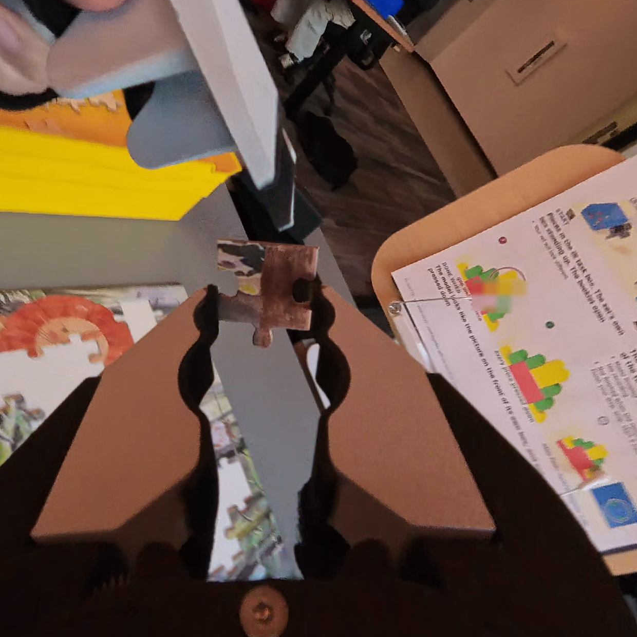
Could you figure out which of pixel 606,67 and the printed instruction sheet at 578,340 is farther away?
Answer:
pixel 606,67
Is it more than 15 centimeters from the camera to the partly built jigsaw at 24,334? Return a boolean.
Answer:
true
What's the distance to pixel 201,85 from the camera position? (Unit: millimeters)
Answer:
153
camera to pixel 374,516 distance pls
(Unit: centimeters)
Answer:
6.7
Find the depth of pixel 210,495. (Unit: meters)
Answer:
0.073
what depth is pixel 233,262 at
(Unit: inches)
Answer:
5.4
